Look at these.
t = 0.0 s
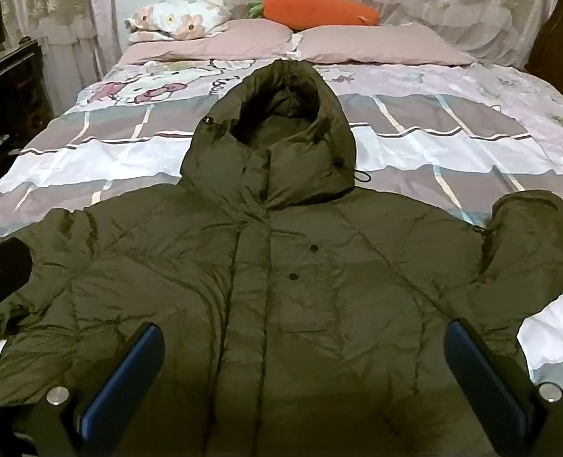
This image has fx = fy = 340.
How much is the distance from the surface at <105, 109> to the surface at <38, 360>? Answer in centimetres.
approx. 75.8 centimeters

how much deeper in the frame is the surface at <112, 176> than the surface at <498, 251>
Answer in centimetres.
approx. 22.9 centimeters

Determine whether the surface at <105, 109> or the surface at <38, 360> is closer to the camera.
the surface at <38, 360>

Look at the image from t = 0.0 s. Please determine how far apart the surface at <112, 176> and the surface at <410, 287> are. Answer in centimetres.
approx. 52.9 centimeters

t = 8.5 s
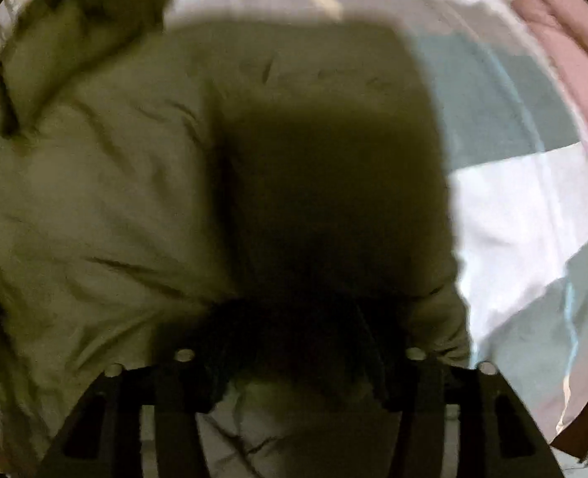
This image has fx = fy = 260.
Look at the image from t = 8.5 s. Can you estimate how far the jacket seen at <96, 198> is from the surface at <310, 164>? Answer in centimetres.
approx. 11.3 centimeters

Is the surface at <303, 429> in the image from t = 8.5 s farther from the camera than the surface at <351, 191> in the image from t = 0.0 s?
no

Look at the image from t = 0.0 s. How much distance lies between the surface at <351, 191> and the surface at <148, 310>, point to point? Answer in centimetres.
approx. 33.3 centimeters

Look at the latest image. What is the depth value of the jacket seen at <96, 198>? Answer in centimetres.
approx. 10.5 centimeters

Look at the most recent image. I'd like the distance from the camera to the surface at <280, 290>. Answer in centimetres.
approx. 11.2 centimeters

